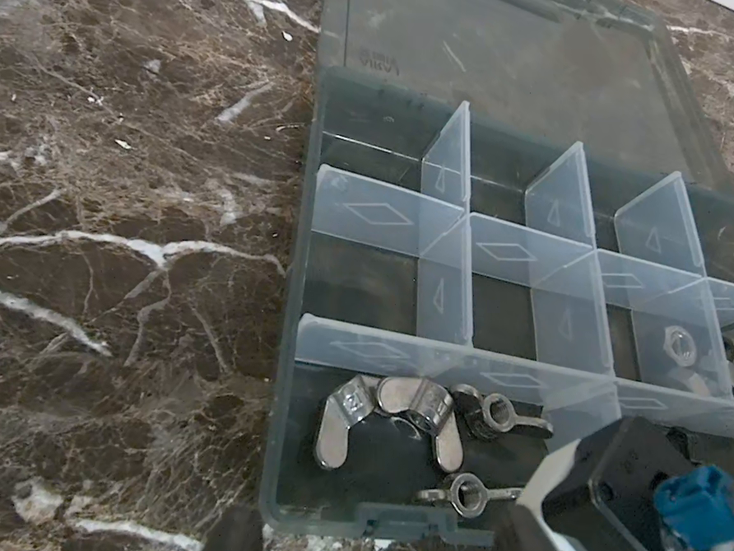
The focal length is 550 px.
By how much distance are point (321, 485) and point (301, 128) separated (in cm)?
17.6

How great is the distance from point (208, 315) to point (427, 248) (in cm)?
11.5

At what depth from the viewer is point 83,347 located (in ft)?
0.782

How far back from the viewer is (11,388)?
0.738 ft

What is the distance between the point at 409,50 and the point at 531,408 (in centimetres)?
22.5

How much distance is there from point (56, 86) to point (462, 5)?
280mm

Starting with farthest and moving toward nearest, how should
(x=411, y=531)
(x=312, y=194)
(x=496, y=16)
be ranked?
1. (x=496, y=16)
2. (x=312, y=194)
3. (x=411, y=531)

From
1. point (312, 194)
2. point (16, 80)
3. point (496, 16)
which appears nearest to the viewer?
point (312, 194)

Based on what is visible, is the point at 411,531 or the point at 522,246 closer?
the point at 411,531

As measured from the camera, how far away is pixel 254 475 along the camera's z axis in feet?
0.802

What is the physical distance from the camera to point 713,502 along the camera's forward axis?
12.8 centimetres

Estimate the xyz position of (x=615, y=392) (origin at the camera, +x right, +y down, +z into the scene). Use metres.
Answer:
(0.111, 0.048, 0.251)

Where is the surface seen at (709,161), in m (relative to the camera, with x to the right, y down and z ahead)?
(0.264, -0.083, 0.417)

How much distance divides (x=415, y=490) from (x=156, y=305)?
0.142 meters

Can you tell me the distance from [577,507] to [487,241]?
0.514ft

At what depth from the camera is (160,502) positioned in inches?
9.04

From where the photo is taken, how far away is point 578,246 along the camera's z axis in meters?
0.277

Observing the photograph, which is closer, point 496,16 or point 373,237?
point 373,237

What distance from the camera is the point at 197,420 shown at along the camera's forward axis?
0.244m

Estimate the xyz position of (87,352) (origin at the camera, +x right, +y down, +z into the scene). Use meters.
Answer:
(-0.117, 0.029, 0.238)

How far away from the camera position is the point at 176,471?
0.235 meters

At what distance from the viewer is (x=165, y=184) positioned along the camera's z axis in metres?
0.274
